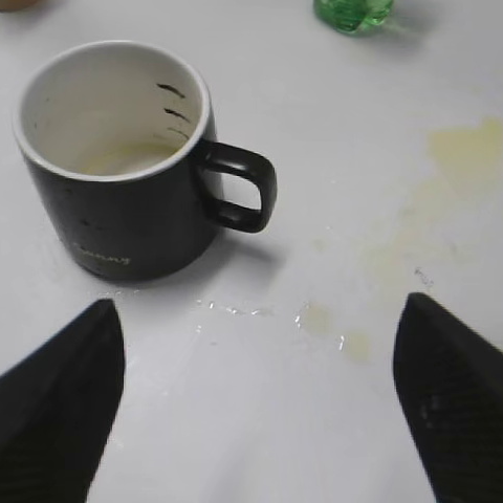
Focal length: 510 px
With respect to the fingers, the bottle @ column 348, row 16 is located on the right.
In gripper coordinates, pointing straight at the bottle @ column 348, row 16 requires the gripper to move up.
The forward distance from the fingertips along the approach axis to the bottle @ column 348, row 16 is 0.29 metres.
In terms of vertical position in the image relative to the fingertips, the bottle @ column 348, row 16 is further up.
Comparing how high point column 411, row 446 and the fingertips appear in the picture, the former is lower.
